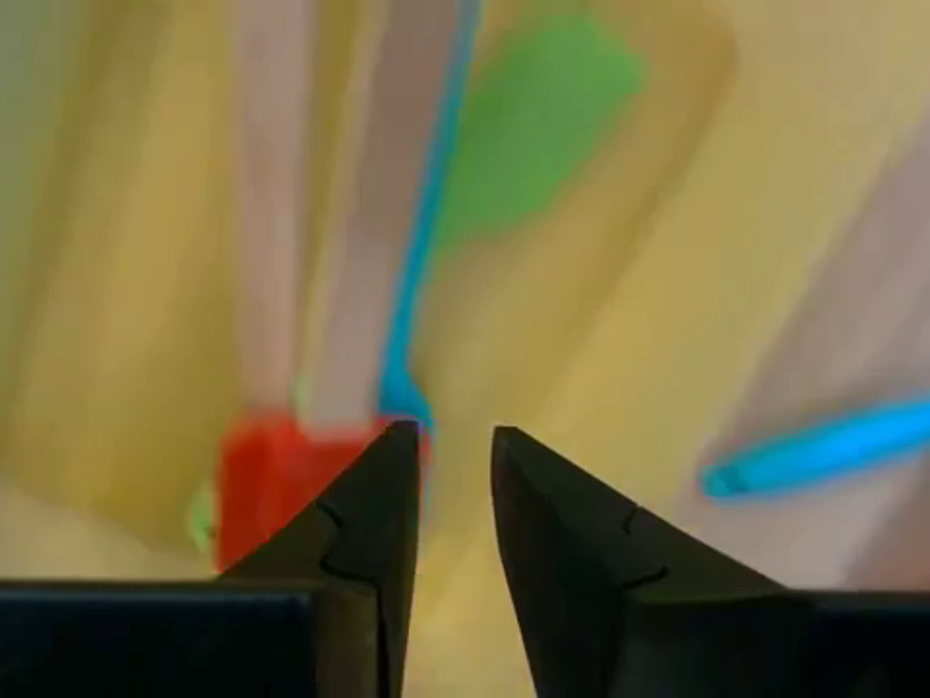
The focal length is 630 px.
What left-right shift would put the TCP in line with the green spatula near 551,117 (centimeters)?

3.4 cm right or so.

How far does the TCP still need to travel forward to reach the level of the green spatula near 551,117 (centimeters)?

About 9.7 cm along the axis.

